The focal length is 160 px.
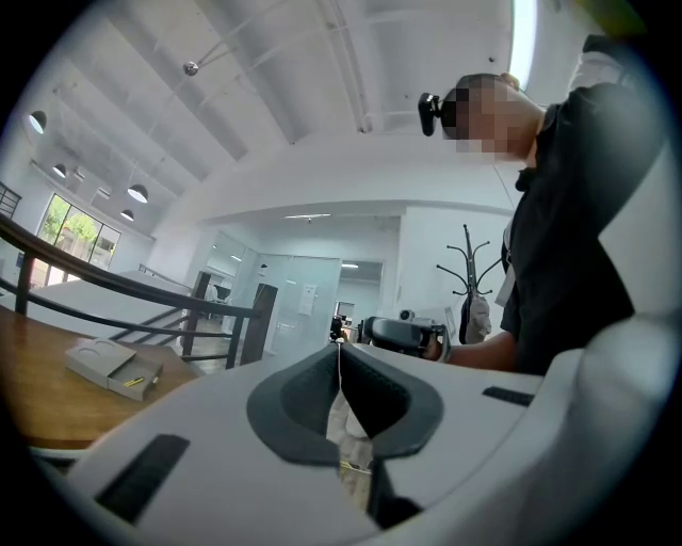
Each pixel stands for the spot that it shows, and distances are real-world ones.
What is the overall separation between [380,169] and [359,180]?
0.267 meters

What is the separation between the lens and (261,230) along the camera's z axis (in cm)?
428.7

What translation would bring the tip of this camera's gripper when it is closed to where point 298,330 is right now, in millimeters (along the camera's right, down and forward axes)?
(-898, 1294, 3214)

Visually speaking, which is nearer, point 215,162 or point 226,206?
point 226,206

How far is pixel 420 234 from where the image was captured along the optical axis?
1223mm

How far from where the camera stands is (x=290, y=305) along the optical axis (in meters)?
3.539

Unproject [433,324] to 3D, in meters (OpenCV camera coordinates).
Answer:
(0.146, 0.088, 0.223)

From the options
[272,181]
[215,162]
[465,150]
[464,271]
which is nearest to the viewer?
[464,271]

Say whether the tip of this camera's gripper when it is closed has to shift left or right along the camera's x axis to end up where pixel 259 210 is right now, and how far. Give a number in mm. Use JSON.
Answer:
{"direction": "left", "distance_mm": 1003}

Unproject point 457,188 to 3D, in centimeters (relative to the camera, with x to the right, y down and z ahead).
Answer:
(108.8, -74.1, 119.6)

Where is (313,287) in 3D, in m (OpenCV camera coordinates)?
(-0.574, 0.420, 3.516)

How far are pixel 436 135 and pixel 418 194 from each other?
3.584 feet

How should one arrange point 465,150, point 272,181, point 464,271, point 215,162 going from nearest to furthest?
point 464,271 → point 465,150 → point 272,181 → point 215,162

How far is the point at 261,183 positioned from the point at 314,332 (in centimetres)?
289.5

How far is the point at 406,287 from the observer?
45.08 inches

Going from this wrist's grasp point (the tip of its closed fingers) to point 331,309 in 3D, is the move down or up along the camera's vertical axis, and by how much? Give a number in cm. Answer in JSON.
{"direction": "down", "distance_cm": 80.8}

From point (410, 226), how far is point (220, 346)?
12.683 feet

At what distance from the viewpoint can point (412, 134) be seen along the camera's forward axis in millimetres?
1554

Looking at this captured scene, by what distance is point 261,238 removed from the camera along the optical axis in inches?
168.93

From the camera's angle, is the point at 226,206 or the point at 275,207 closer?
the point at 275,207

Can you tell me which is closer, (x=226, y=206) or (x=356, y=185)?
(x=356, y=185)

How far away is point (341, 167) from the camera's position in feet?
5.370

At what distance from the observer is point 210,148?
7.414 ft

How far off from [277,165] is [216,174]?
2.166 m

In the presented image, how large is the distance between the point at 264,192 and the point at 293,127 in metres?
1.188

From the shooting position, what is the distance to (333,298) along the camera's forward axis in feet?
10.953

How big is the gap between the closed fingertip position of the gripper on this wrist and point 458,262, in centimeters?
131.6
